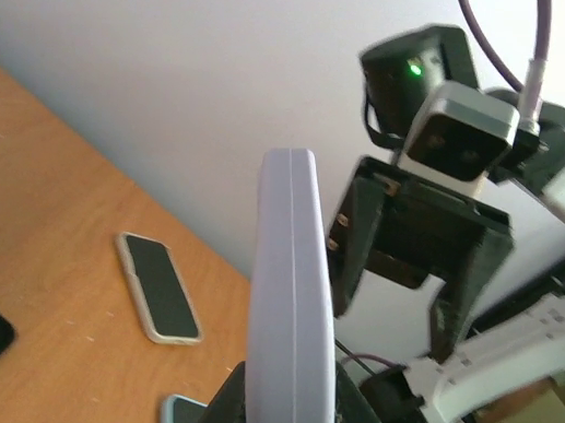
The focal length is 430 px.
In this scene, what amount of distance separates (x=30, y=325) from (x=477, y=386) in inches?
17.07

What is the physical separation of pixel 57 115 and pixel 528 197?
75.9cm

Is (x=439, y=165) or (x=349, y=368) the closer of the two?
(x=439, y=165)

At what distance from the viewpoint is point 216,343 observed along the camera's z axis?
0.526m

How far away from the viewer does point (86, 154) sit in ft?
1.988

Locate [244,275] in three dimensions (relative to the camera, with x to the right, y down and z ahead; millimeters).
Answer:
(-69, 116, 766)

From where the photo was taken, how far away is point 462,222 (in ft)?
0.806

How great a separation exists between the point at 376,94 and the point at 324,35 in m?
0.367

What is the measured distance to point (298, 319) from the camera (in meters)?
0.067

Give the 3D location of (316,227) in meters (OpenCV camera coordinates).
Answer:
(0.006, 0.003, 0.082)

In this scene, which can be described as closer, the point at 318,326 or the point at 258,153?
the point at 318,326

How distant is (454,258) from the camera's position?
0.264m

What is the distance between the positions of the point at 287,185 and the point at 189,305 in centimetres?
45.6

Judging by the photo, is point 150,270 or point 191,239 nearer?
point 150,270

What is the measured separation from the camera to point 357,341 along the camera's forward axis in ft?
2.714

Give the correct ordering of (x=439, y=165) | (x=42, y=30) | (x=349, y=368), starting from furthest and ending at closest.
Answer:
1. (x=349, y=368)
2. (x=42, y=30)
3. (x=439, y=165)

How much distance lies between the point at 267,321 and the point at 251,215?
26.20 inches

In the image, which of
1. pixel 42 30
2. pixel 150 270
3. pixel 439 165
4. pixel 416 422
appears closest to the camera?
pixel 439 165

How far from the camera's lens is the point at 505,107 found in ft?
0.701

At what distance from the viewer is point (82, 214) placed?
499 mm

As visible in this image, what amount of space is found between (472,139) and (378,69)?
0.102m

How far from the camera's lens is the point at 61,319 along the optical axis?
1.221 feet

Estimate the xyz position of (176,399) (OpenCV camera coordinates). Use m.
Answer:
(-0.100, 0.178, 0.395)
